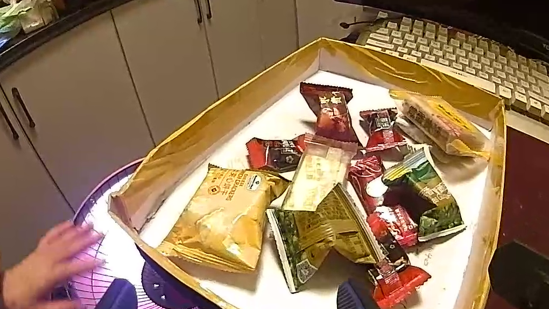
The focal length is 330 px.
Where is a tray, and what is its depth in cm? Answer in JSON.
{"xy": [268, 107], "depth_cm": 32.5}
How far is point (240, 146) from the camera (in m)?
0.290
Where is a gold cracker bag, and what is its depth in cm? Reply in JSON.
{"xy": [218, 231], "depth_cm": 19.4}
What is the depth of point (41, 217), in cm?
86.5
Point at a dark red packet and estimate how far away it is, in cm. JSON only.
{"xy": [277, 155], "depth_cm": 25.7}
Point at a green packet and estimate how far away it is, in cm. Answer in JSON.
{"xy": [415, 184], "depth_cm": 19.7}
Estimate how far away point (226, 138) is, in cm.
29.2
